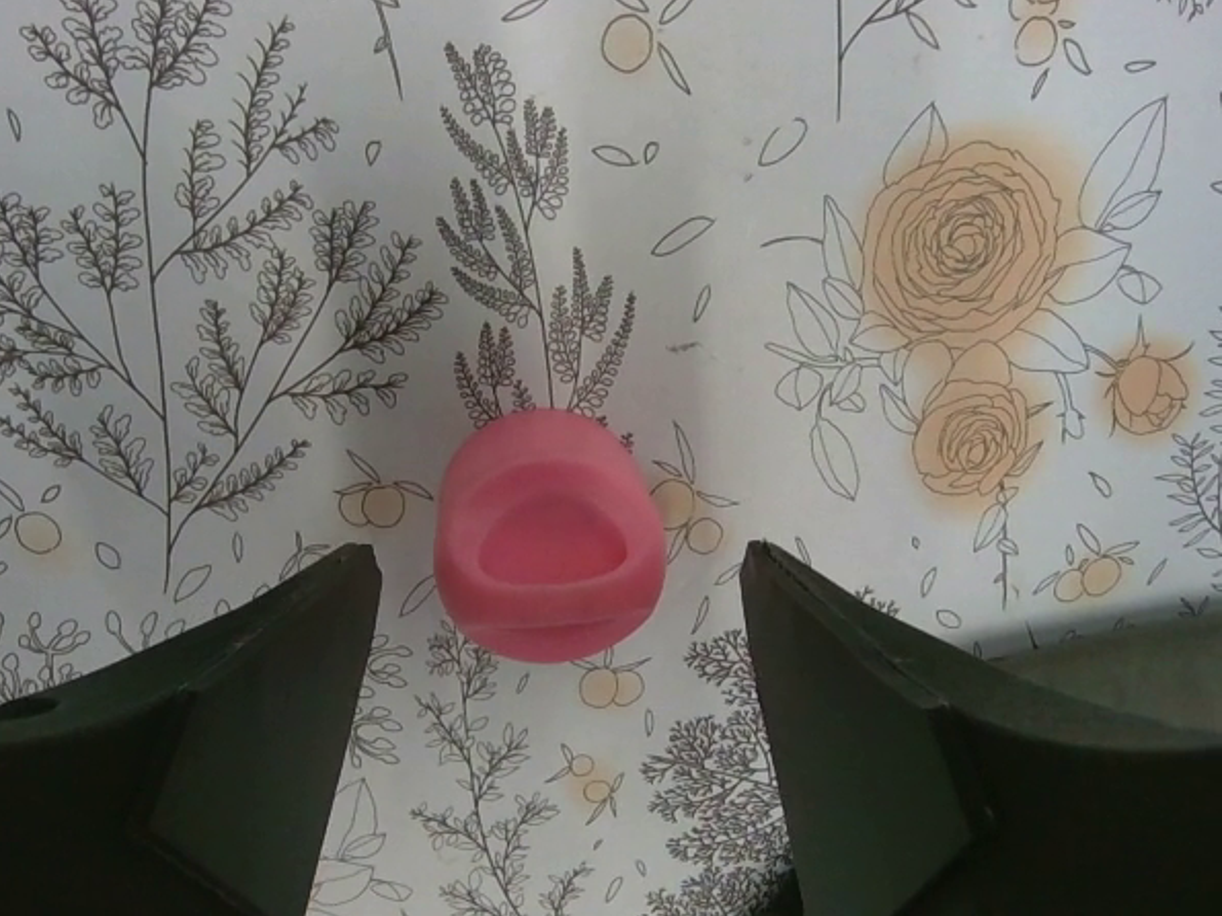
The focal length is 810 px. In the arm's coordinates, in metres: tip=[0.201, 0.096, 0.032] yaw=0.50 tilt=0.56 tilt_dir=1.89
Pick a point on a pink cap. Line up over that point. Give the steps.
Pink cap: at (549, 555)
Going straight down, the gripper lands at: (558, 560)
Gap right in the picture ~ -0.002 m
Gap up in the picture ~ 0.007 m
Picture right, in the arm's axes = (cos(yaw), sin(yaw)) = (cos(0.50), sin(0.50)) = (0.878, 0.479)
Picture up, in the arm's axes = (-sin(yaw), cos(yaw)) = (-0.479, 0.878)
Move = gap right * picture right + gap up * picture up = -0.002 * (0.878, 0.479) + 0.007 * (-0.479, 0.878) = (-0.005, 0.005) m
Goal = tip + move = (0.201, 0.096) + (-0.005, 0.005) = (0.196, 0.101) m
Length of the move = sqrt((-0.005)**2 + 0.005**2) = 0.007 m
Lined up already (within 0.02 m)? 0.007 < 0.02, so yes
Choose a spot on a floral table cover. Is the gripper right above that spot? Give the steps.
Floral table cover: at (849, 226)
Going straight down, the gripper lands at: (558, 560)
Gap right in the picture ~ 0.059 m
Gap up in the picture ~ 0.059 m
Picture right, in the arm's axes = (cos(yaw), sin(yaw)) = (cos(0.50), sin(0.50)) = (0.878, 0.479)
Picture up, in the arm's axes = (-sin(yaw), cos(yaw)) = (-0.479, 0.878)
Move = gap right * picture right + gap up * picture up = 0.059 * (0.878, 0.479) + 0.059 * (-0.479, 0.878) = (0.024, 0.080) m
Goal = tip + move = (0.201, 0.096) + (0.024, 0.080) = (0.225, 0.176) m
Length of the move = sqrt(0.024**2 + 0.080**2) = 0.084 m
Lined up (within 0.02 m)? 0.084 >= 0.02, so no
